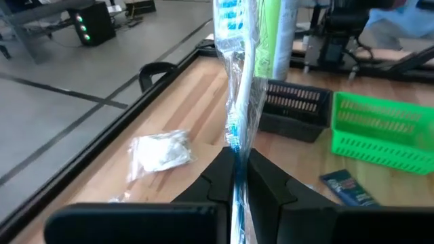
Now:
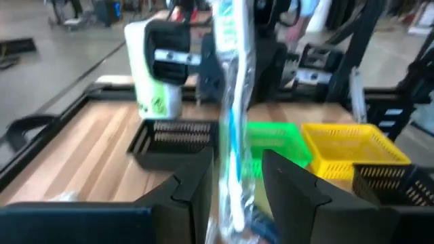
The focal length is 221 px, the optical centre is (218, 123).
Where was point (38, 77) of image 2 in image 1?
[154, 35]
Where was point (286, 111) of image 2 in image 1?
[419, 93]
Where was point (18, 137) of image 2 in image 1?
[146, 80]
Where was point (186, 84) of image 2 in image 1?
[294, 49]
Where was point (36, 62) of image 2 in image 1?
[155, 21]
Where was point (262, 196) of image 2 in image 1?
[372, 183]
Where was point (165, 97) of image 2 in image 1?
[273, 59]
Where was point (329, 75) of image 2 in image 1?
out of view
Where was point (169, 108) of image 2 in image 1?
[275, 70]
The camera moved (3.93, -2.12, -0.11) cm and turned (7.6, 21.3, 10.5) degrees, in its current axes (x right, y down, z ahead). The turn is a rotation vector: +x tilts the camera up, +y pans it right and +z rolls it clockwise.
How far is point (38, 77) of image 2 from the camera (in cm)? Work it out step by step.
Same point in image 1: (154, 35)
Lens distortion: small
With the camera's turn undone = (154, 35) rotated by (-7.6, -21.3, -10.5) degrees = (38, 76)
Shift in y = 76 - 77 = -1 px, too small to triangulate
Depth ≈ 300.3 cm
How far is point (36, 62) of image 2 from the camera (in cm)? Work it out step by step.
Same point in image 1: (155, 21)
Lens distortion: small
With the camera's turn undone = (155, 21) rotated by (-7.6, -21.3, -10.5) degrees = (38, 60)
Shift in x = 38 - 36 = 2 px, too small to triangulate
Depth ≈ 344.3 cm
